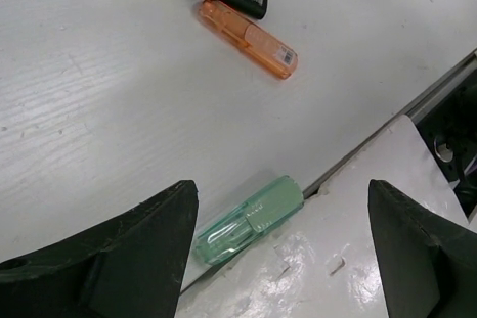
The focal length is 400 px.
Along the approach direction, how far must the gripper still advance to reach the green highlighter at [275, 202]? 0.059 m
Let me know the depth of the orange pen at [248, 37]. 0.300 m
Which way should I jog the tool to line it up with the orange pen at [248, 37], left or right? Left
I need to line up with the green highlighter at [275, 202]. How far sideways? 0.007 m left
